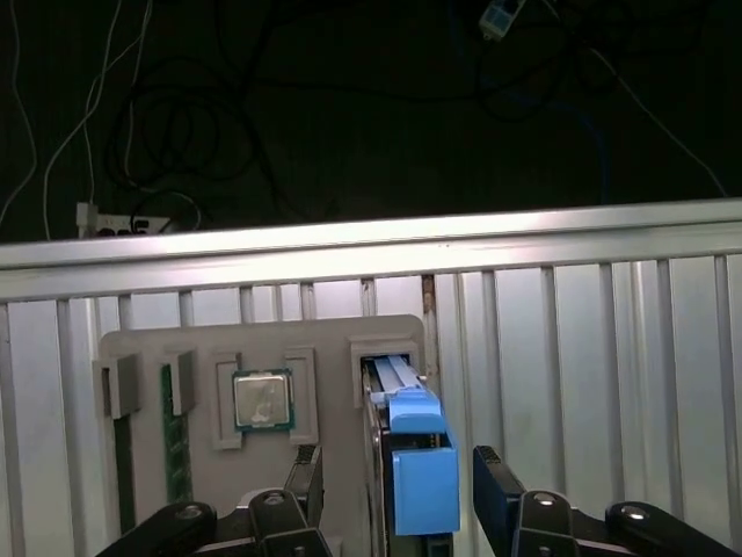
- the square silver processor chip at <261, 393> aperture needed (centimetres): 3.3
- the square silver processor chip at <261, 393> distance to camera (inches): 11.0
